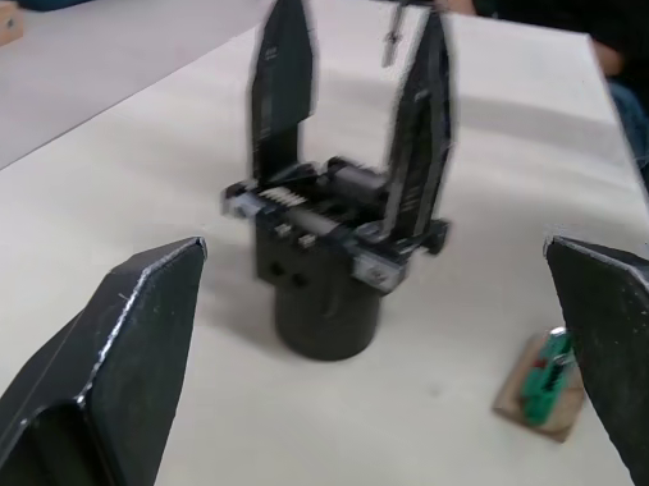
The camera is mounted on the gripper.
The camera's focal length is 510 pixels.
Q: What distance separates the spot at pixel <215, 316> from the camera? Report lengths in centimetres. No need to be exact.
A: 23 centimetres.
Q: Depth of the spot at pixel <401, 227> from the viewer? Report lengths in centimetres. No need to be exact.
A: 17 centimetres.
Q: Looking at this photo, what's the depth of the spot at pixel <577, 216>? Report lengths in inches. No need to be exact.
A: 12 inches.
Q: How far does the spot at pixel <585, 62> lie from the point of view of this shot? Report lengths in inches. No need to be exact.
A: 22 inches.
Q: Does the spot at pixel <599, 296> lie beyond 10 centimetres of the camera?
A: No.
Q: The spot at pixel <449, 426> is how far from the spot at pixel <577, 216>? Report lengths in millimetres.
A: 183 millimetres.
